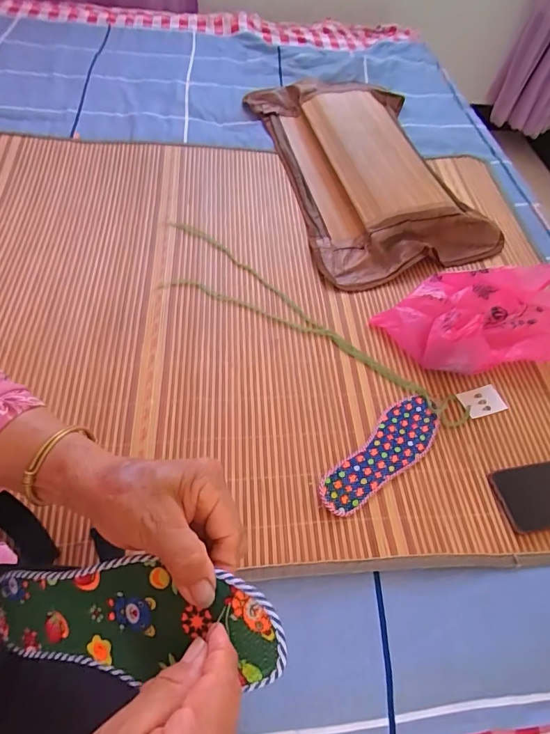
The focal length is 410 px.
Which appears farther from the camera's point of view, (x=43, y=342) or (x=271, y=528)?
(x=43, y=342)

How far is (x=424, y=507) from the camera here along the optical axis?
1.615ft

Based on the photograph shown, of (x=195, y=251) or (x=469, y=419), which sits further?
(x=195, y=251)

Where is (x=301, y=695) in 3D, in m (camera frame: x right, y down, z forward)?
(0.026, 0.322, 0.398)

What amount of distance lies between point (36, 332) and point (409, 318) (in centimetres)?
55.7

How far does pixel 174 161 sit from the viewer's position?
807 mm

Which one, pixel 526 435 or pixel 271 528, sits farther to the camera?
pixel 526 435

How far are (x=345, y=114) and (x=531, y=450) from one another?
0.714 metres

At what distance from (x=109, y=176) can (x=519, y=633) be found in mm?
937

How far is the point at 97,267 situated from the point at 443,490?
62.6 centimetres

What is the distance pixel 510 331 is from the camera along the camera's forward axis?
24.11 inches

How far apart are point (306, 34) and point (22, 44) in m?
0.753

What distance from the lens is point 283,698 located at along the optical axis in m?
0.397

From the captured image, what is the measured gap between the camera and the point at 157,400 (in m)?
0.552

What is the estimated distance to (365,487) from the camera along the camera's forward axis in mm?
496

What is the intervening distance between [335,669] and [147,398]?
378 mm

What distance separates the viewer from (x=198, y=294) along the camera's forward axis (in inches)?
26.00

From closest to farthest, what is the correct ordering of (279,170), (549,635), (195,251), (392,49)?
(549,635) → (195,251) → (279,170) → (392,49)

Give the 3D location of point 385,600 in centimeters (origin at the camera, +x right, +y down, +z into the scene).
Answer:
(11.9, 25.2, 43.8)

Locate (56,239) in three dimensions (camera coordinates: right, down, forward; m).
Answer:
(-0.385, -0.224, 0.715)

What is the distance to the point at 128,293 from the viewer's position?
0.654 m

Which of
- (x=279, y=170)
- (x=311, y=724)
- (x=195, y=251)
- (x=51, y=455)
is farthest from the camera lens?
(x=279, y=170)

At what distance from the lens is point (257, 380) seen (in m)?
0.580
